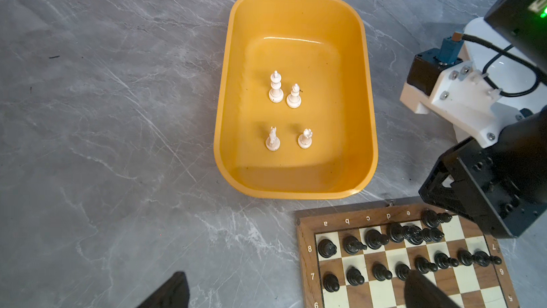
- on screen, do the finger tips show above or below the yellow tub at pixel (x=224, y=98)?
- below
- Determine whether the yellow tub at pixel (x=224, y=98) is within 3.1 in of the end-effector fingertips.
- no
